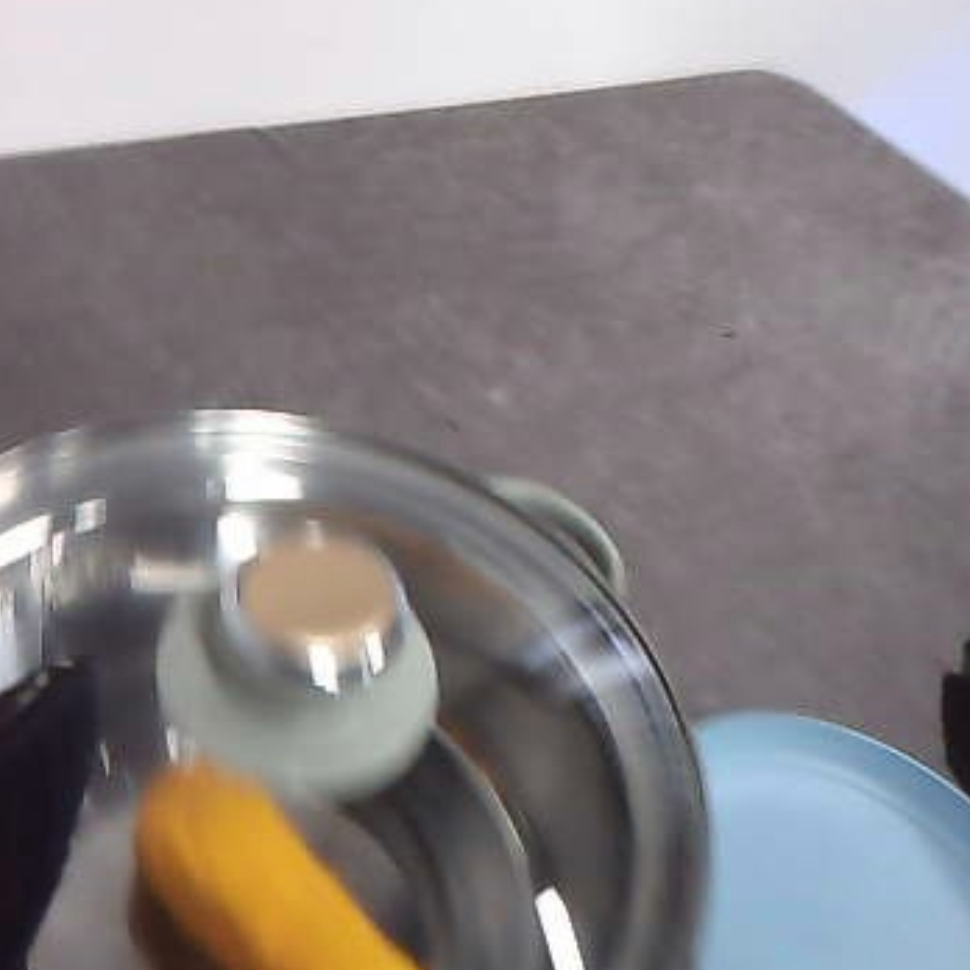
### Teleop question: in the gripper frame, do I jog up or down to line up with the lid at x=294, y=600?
Down

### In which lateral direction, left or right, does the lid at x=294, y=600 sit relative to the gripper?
Left

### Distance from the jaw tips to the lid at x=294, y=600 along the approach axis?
About 16.5cm

